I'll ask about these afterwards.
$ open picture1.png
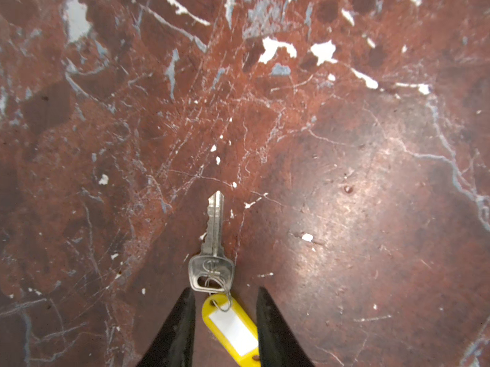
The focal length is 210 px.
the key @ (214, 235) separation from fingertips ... 3.0 centimeters
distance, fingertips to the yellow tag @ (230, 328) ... 3.3 centimeters
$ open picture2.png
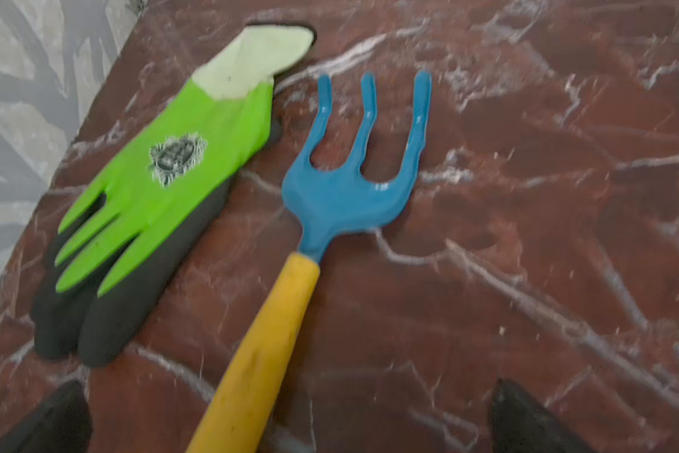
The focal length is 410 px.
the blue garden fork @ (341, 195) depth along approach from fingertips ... 12.9 centimeters
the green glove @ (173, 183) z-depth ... 24.9 centimeters
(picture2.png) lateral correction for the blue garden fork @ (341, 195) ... Right by 3.2 centimeters
